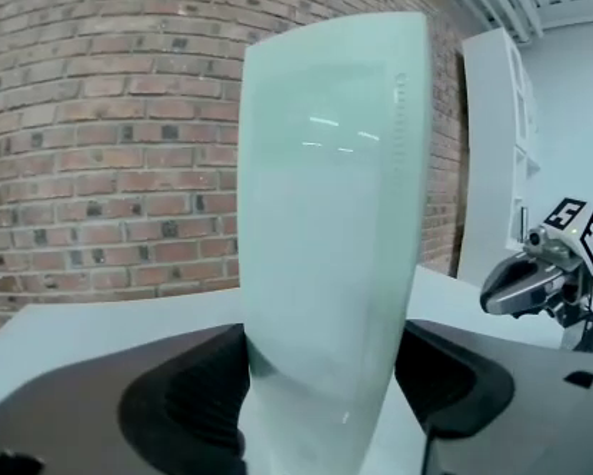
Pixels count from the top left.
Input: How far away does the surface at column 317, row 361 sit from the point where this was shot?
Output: 0.067 metres
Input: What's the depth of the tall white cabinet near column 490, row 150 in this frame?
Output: 0.766 metres
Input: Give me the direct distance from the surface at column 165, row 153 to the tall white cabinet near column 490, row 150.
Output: 1.344 metres
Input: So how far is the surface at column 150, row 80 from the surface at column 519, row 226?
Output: 1.763 metres
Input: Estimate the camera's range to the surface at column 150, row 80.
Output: 0.407 metres
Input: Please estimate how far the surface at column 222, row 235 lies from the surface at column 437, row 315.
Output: 0.566 metres
